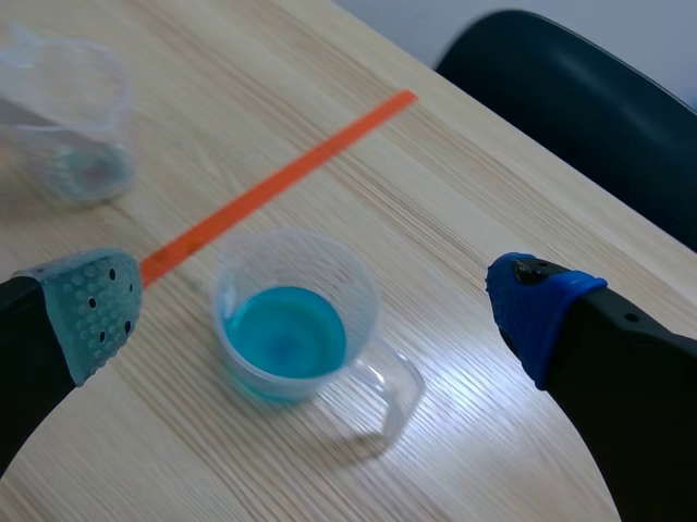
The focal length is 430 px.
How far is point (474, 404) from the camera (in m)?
0.32
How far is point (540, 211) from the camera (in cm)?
44.6
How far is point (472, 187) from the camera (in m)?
0.44
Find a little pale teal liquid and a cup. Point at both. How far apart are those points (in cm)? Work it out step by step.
Little pale teal liquid: pixel (286, 331), depth ≈ 29.6 cm
Cup: pixel (308, 269), depth ≈ 27.8 cm
Offset in the image plane ≈ 4.7 cm
Depth offset = 29.6 − 27.8 = 1.8 cm
Straight-line distance = √(offset in the image plane² + depth offset²) = √(4.7² + 1.8²) = 5.0 cm
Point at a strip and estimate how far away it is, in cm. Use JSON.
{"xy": [160, 261], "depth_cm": 31.9}
